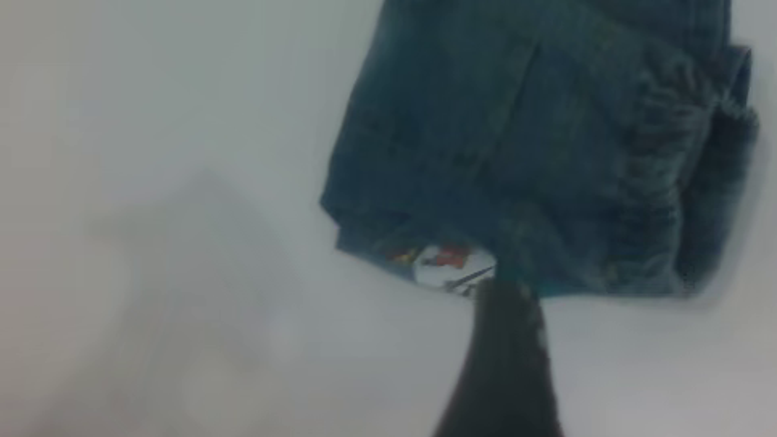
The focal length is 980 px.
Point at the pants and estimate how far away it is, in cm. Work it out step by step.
Position in the image: (540, 123)
Endpoints: (348, 100), (751, 152)
Size in the image = sqrt((751 - 348)^2 + (152 - 100)^2) = 406 px
Physical size: about 27.5 cm
Distance = focal length * physical size / size in the image = 980 * 27.5 / 406 = 66.4 cm
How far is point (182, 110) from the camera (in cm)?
76.5
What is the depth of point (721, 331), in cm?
57.9
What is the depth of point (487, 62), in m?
0.670
